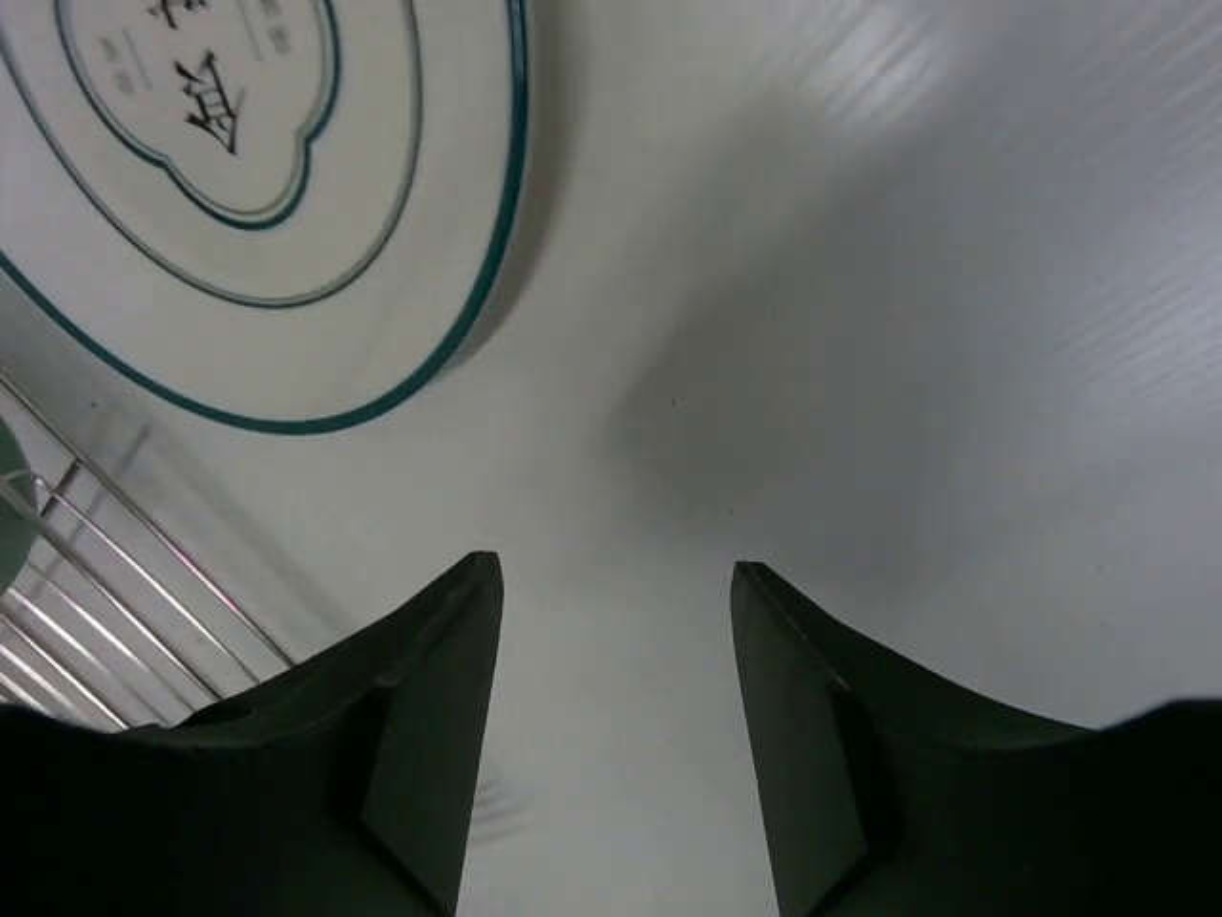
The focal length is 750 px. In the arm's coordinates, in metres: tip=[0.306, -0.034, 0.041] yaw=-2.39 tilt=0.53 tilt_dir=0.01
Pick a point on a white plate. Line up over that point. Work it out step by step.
White plate: at (260, 191)
Spot straight below the gripper: (695, 458)
Error right in the image ≈ -0.122 m
Error up in the image ≈ 0.060 m
Image right, in the arm's axes = (cos(yaw), sin(yaw)) = (cos(-2.39), sin(-2.39)) = (-0.731, -0.683)
Image up, in the arm's axes = (-sin(yaw), cos(yaw)) = (0.683, -0.731)
Move = error right · image right + error up · image up = -0.122 · (-0.731, -0.683) + 0.060 · (0.683, -0.731) = (0.130, 0.039) m
Target = tip + move = (0.306, -0.034) + (0.130, 0.039) = (0.436, 0.005) m
Distance to move = √(0.130² + 0.039²) = 0.136 m
Lined up before the move (within 0.02 m)? 0.136 ≥ 0.02, so no
